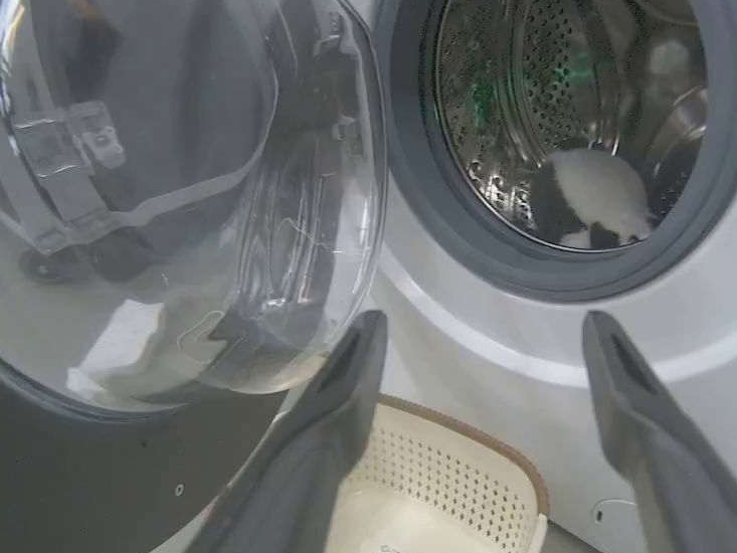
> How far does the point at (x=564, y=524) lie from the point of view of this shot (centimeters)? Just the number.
52.7
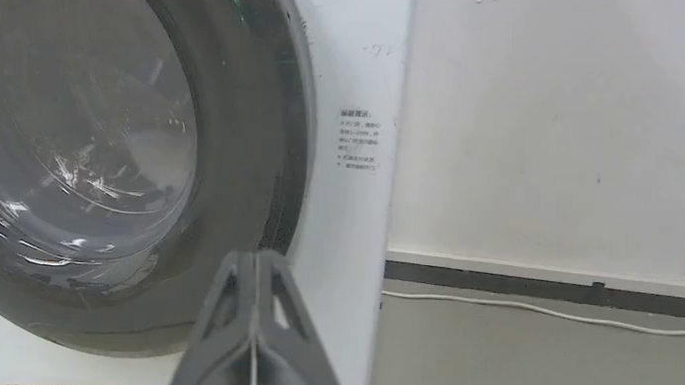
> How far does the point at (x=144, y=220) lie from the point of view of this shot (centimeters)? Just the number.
48.8
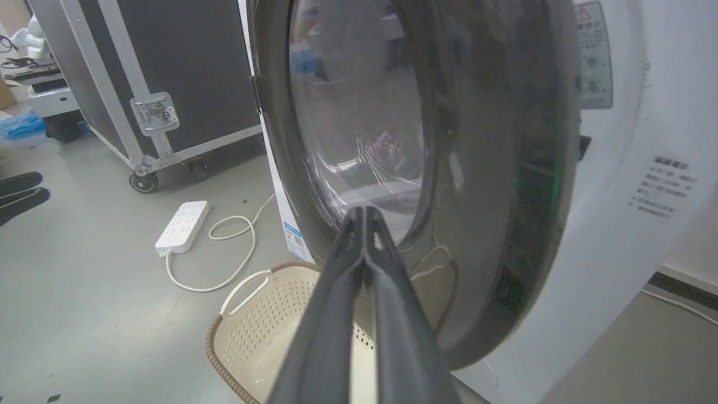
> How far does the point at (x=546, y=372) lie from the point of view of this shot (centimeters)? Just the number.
35.1
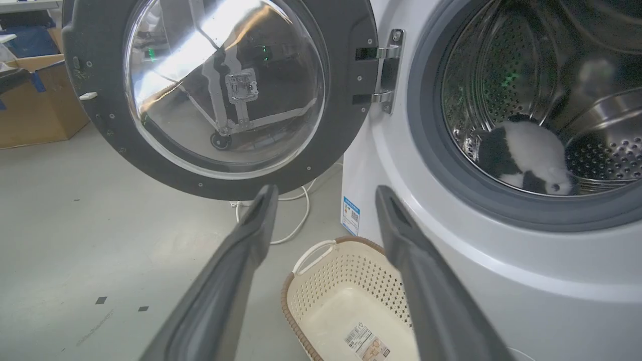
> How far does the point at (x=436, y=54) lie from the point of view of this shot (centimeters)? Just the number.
37.4
